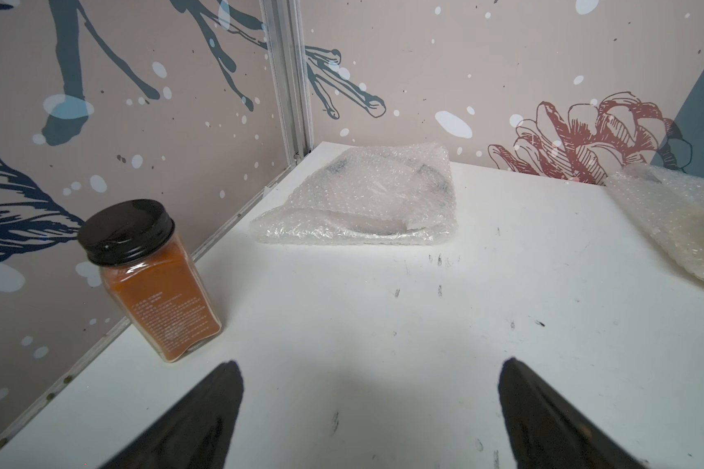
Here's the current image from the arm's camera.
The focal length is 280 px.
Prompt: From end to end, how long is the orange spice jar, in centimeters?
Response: 11.0 centimeters

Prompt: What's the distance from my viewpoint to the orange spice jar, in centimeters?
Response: 16.4 centimeters

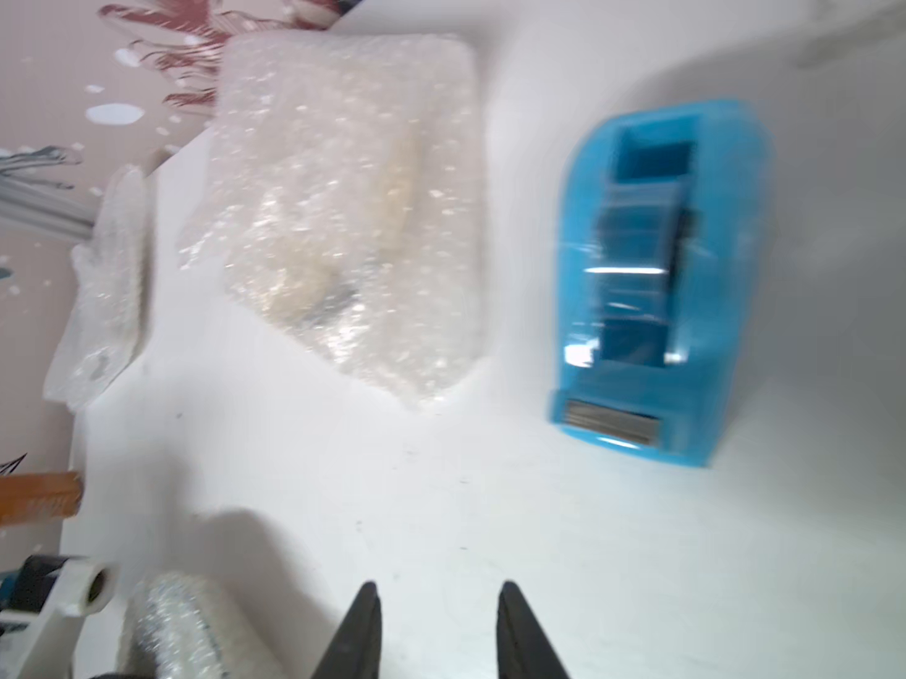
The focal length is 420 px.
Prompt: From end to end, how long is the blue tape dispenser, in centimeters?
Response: 9.3 centimeters

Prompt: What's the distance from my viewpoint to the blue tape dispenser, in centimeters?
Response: 11.4 centimeters

